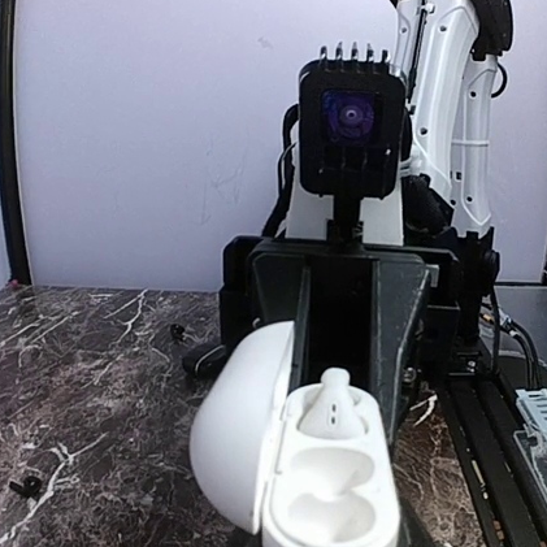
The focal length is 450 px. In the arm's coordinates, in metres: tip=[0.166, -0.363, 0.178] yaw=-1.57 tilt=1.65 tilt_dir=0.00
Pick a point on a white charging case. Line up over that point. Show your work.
White charging case: pixel (318, 495)
Spot straight below the gripper: (329, 520)
Offset right in the image ≈ -0.003 m
Offset up in the image ≈ -0.012 m (measured parallel to the ground, though from here the point appears above the landing spot)
Image right, in the arm's axes = (cos(yaw), sin(yaw)) = (cos(-1.57), sin(-1.57)) = (0.001, -1.000)
Image up, in the arm's axes = (-sin(yaw), cos(yaw)) = (1.000, 0.001)
Move = offset right × image right + offset up × image up = -0.003 × (0.001, -1.000) + (-0.012) × (1.000, 0.001) = (-0.012, 0.003) m
Target = tip + move = (0.166, -0.363) + (-0.012, 0.003) = (0.154, -0.360) m
Distance to move = √((-0.012)² + 0.003²) = 0.012 m
Already lined up (within 0.02 m)? 0.012 < 0.02, so yes
